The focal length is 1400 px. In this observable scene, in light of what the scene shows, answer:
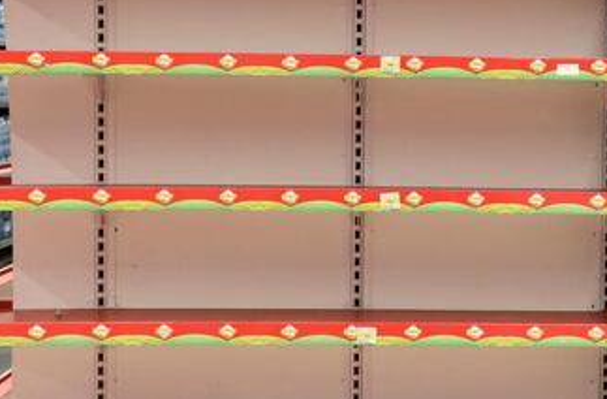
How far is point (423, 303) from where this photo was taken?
14.1 feet

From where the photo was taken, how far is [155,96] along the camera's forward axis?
4288mm

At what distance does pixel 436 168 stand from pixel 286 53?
0.57 m

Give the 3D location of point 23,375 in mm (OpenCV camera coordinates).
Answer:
(-837, 531, 4347)

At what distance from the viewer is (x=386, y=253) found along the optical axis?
429 centimetres

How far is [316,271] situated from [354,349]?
0.27 metres

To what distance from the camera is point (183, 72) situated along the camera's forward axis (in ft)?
12.5

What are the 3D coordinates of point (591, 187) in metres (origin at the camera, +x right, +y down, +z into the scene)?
(0.87, -0.04, 4.21)

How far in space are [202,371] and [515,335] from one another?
3.42 feet

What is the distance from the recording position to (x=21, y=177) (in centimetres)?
428

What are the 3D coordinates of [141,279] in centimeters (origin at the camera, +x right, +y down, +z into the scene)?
(-48, 24, 432)

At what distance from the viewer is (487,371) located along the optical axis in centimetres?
429

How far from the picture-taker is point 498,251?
4269mm

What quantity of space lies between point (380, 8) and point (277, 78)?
37 cm

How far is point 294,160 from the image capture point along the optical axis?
4283 mm

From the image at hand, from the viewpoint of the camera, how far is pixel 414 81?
4.27 metres

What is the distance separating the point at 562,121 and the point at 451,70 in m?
0.58

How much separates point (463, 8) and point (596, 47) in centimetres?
42
